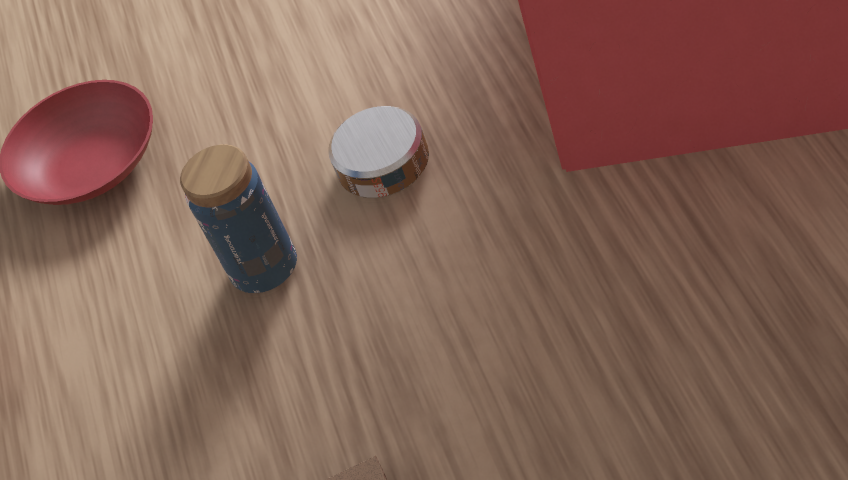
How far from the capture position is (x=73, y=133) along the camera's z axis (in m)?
1.462

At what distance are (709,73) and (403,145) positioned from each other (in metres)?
0.273

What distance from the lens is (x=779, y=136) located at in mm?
1247

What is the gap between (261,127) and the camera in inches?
55.59

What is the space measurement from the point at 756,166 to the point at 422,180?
28.7 cm

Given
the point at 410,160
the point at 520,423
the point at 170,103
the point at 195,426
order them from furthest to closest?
the point at 170,103
the point at 410,160
the point at 195,426
the point at 520,423

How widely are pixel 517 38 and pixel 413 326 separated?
1.088 feet

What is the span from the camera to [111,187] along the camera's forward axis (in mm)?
1377

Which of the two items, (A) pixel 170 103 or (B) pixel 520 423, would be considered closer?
(B) pixel 520 423

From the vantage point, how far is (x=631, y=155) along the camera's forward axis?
4.158 ft

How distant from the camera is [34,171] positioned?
1434mm

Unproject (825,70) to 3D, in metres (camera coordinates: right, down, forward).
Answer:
(0.318, -0.134, 1.188)

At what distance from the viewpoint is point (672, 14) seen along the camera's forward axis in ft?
3.756

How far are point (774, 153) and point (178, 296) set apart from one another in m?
0.521

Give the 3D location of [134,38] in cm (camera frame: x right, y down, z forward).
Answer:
(-29.7, -20.7, 154.3)

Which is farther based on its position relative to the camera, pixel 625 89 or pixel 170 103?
pixel 170 103

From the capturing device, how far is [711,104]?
1.219m

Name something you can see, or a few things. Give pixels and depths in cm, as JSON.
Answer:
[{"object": "jar", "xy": [238, 218], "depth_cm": 120.4}, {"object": "bowl", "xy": [77, 142], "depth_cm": 145.6}]
